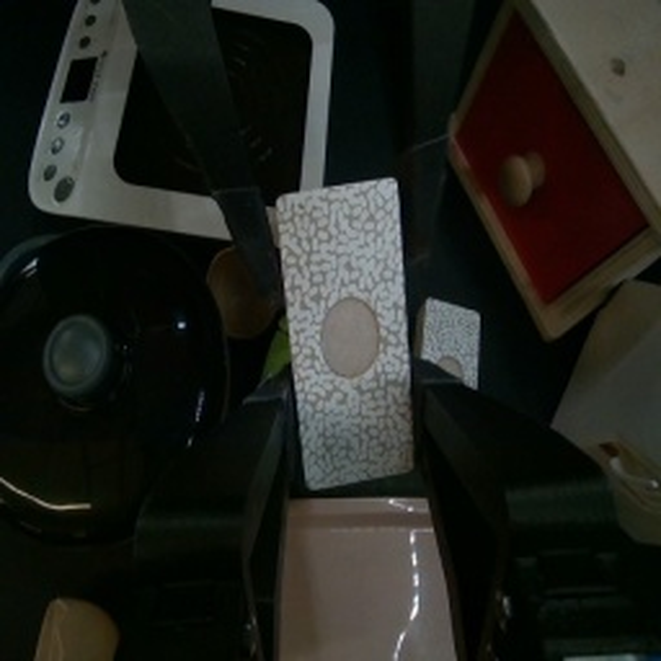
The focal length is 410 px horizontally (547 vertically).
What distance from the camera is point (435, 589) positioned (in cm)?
20.0
